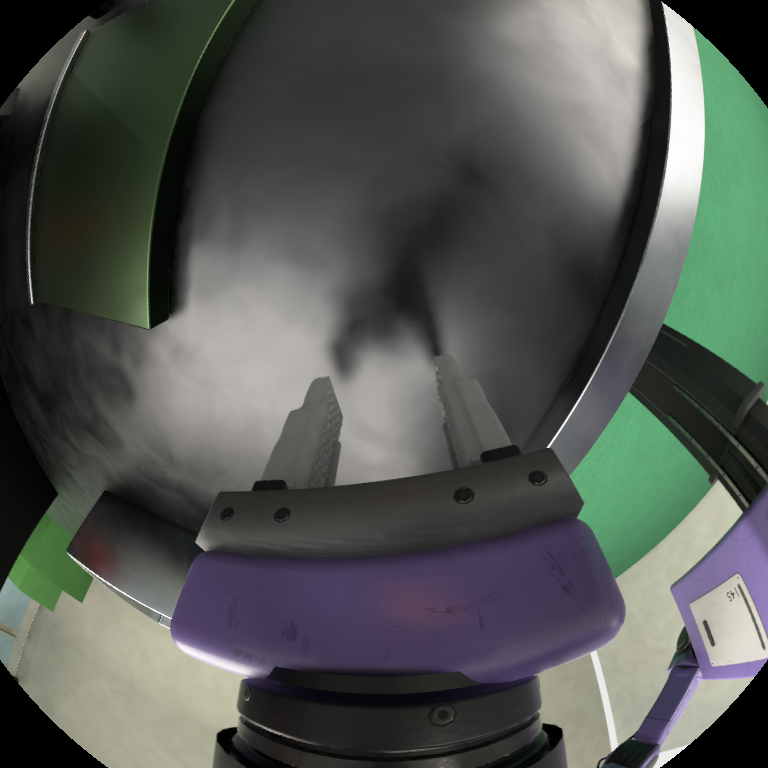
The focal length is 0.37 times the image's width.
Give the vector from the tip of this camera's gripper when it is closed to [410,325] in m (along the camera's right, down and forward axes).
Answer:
(0.014, -0.036, 0.005)

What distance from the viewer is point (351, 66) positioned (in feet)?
0.27

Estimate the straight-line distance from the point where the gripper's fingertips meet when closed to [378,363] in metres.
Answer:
0.02

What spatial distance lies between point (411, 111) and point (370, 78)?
31 mm

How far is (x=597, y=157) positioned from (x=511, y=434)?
0.679 ft

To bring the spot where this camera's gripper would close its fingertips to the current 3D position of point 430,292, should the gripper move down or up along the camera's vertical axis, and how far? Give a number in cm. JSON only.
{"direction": "up", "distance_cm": 5.3}

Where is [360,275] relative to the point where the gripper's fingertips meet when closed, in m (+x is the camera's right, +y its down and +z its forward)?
(-0.014, -0.060, -0.009)

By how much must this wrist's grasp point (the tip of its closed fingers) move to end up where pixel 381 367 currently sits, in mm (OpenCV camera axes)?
(-2, -12, 18)

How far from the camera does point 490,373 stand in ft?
0.57

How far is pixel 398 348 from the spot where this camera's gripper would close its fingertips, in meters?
0.03

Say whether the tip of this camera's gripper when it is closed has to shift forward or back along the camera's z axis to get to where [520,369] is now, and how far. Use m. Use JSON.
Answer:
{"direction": "forward", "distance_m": 0.019}

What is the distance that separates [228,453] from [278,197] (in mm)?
195

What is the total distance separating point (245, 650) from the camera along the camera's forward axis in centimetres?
3.1

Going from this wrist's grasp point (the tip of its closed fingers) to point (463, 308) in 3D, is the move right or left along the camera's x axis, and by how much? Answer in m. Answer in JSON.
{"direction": "right", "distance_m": 0.044}

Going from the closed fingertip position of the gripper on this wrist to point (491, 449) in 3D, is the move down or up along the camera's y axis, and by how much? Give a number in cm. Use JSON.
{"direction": "down", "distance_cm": 1.7}

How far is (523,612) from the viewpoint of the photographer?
0.03 m

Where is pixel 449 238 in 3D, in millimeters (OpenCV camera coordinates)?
(35, -77, 134)

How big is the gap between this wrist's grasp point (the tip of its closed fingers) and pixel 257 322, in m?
0.09

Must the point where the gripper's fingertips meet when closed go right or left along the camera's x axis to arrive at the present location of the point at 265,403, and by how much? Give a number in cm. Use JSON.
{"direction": "left", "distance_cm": 8.3}

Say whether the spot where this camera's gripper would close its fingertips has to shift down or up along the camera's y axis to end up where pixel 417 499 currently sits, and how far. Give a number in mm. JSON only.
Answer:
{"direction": "down", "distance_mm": 23}
